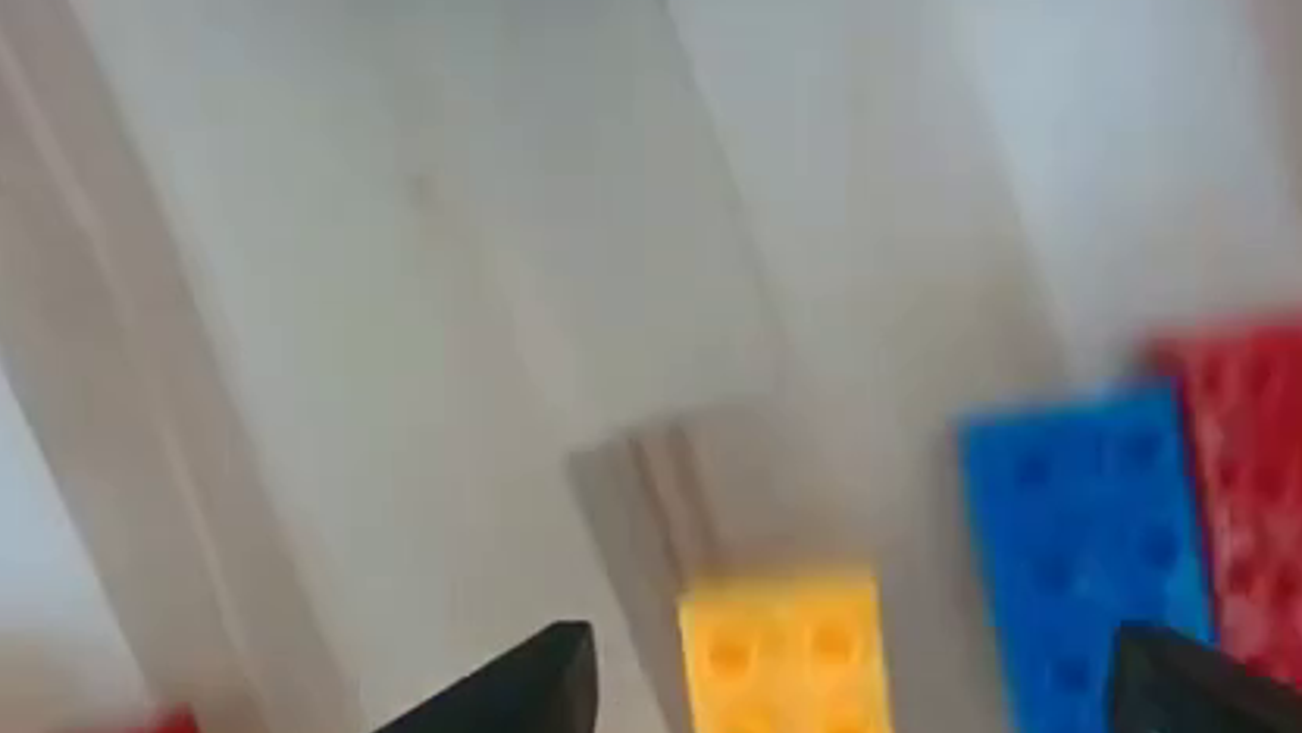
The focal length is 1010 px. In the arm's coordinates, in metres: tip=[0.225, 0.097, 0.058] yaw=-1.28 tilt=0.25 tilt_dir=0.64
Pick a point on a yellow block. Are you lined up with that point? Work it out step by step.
Yellow block: at (784, 643)
Spot straight below the gripper: (856, 576)
Gap right in the picture ≈ -0.011 m
Gap up in the picture ≈ -0.010 m
Picture right, in the arm's axes = (cos(yaw), sin(yaw)) = (cos(-1.28), sin(-1.28)) = (0.287, -0.958)
Picture up, in the arm's axes = (-sin(yaw), cos(yaw)) = (0.958, 0.287)
Move = gap right × picture right + gap up × picture up = -0.011 × (0.287, -0.958) + (-0.010) × (0.958, 0.287) = (-0.013, 0.008) m
Goal = tip + move = (0.225, 0.097) + (-0.013, 0.008) = (0.212, 0.105) m
Distance to move = √((-0.013)² + 0.008²) = 0.015 m
Lined up (within 0.02 m)? 0.015 < 0.02, so yes
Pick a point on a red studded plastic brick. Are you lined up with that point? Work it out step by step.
Red studded plastic brick: at (1291, 377)
Spot straight below the gripper: (856, 576)
Gap right in the picture ≈ 0.065 m
Gap up in the picture ≈ 0.031 m
Picture right, in the arm's axes = (cos(yaw), sin(yaw)) = (cos(-1.28), sin(-1.28)) = (0.287, -0.958)
Picture up, in the arm's axes = (-sin(yaw), cos(yaw)) = (0.958, 0.287)
Move = gap right × picture right + gap up × picture up = 0.065 × (0.287, -0.958) + 0.031 × (0.958, 0.287) = (0.048, -0.053) m
Goal = tip + move = (0.225, 0.097) + (0.048, -0.053) = (0.273, 0.044) m
Distance to move = √(0.048² + (-0.053)²) = 0.072 m
Lined up (within 0.02 m)? 0.072 ≥ 0.02, so no
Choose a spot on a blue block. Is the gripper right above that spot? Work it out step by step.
Blue block: at (1075, 471)
Spot straight below the gripper: (856, 576)
Gap right in the picture ≈ 0.033 m
Gap up in the picture ≈ 0.017 m
Picture right, in the arm's axes = (cos(yaw), sin(yaw)) = (cos(-1.28), sin(-1.28)) = (0.287, -0.958)
Picture up, in the arm's axes = (-sin(yaw), cos(yaw)) = (0.958, 0.287)
Move = gap right × picture right + gap up × picture up = 0.033 × (0.287, -0.958) + 0.017 × (0.958, 0.287) = (0.026, -0.027) m
Goal = tip + move = (0.225, 0.097) + (0.026, -0.027) = (0.251, 0.070) m
Distance to move = √(0.026² + (-0.027)²) = 0.037 m
Lined up (within 0.02 m)? 0.037 ≥ 0.02, so no
